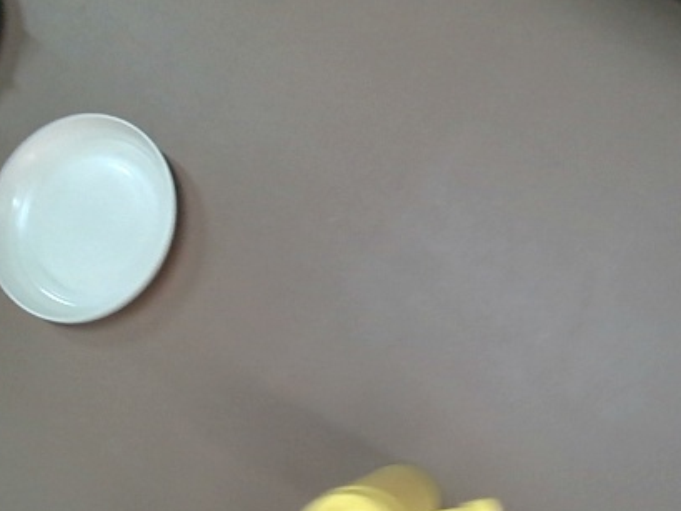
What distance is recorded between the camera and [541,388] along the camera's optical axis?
49.4 cm

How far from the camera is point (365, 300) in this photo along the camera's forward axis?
0.55 meters

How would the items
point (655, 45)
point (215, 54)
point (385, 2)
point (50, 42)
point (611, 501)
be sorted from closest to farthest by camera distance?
point (611, 501)
point (655, 45)
point (385, 2)
point (215, 54)
point (50, 42)

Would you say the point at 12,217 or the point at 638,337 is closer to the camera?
the point at 638,337

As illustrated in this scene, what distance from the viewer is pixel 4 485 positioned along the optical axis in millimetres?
609

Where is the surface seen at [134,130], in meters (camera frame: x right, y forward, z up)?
(-0.194, 0.631, 0.117)

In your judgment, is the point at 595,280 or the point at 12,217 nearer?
the point at 595,280

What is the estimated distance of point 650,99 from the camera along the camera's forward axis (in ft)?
1.70

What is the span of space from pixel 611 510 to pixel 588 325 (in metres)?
0.14

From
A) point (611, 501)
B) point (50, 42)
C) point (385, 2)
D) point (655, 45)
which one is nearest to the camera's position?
point (611, 501)

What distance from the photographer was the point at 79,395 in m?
0.60

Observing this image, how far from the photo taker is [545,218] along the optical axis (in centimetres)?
52.1

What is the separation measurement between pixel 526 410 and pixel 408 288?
0.452 feet

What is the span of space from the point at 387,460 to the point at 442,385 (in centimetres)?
7.6

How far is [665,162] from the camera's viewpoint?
0.51m

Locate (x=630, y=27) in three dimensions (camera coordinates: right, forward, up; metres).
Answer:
(0.240, 0.535, 0.189)

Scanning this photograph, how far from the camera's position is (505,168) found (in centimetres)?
53.8

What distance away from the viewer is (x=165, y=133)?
63.7 cm

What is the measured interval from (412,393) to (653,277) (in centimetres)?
21.2

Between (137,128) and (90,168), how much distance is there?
6.5 cm

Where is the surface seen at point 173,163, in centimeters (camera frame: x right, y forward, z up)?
(-15.7, 62.8, 8.5)

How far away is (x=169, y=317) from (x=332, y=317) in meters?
0.16

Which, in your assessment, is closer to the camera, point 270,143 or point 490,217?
point 490,217
